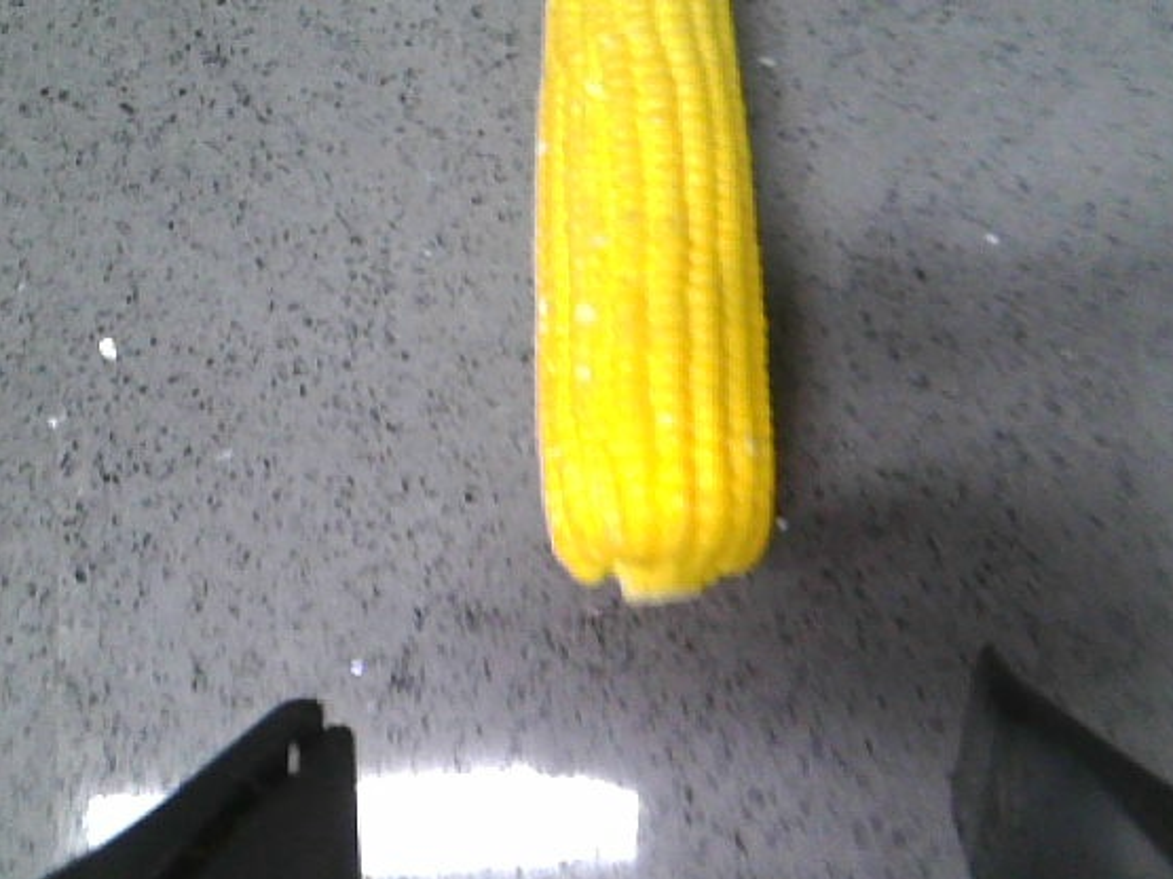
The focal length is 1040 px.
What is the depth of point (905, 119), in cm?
26.0
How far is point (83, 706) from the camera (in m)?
0.250
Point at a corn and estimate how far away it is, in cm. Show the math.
Pixel: (649, 307)
Edges: (538, 301), (762, 299)
Apparent size = √((762 - 538)² + (301 - 299)²) = 224 px
Real size ≈ 4.8 cm
Distance = focal length × real size / apparent size = 1040 × 4.8 / 224 = 22.3 cm
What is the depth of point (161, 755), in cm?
24.8
